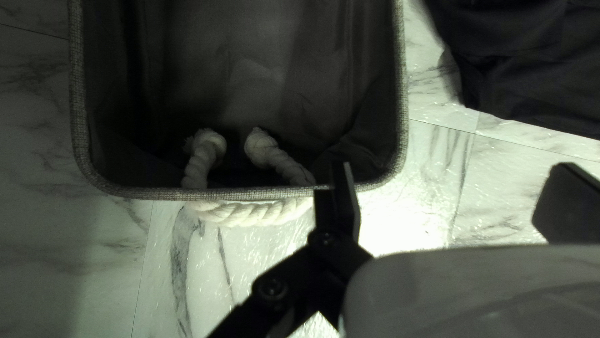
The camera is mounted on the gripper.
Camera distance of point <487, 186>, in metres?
0.37 m
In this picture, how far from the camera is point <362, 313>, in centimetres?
7 cm
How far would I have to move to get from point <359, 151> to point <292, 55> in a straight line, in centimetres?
13 cm
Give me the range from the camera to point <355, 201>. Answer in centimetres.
12 cm
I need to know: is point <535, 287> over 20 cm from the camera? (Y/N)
N
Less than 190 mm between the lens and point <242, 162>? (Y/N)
N
